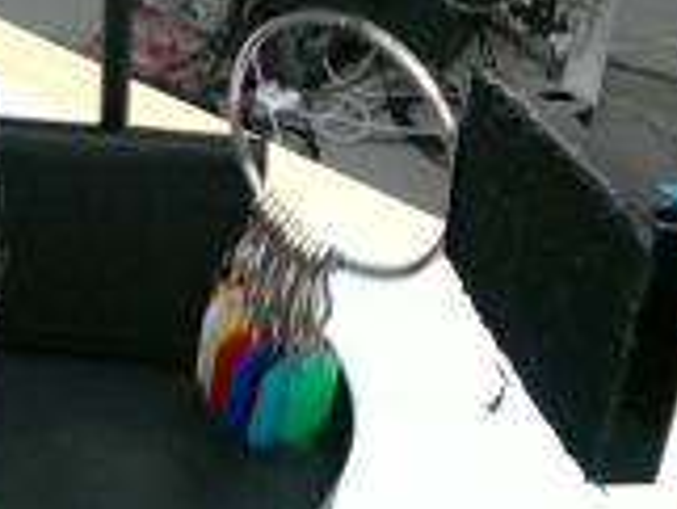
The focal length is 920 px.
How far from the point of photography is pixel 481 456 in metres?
0.39

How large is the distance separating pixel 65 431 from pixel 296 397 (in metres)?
0.09

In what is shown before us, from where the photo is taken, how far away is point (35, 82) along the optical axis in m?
0.54

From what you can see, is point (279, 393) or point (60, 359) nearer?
point (279, 393)

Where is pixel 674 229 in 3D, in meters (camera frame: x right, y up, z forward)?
(0.027, 0.002, 0.082)

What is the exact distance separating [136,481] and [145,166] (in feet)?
0.39

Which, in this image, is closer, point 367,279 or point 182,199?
point 182,199

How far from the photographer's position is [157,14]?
1788 mm

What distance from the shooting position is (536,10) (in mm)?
2070

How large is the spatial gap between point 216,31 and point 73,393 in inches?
59.04

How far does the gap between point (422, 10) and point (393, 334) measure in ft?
0.63

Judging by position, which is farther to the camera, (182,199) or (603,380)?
(182,199)

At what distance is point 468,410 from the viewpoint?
40.5 centimetres

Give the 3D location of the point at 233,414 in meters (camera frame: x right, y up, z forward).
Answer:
(-0.041, -0.061, 0.352)

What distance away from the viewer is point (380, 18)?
0.27 m

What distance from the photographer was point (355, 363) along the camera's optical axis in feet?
1.34

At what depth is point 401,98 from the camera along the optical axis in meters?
1.83

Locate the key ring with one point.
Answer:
(342, 145)
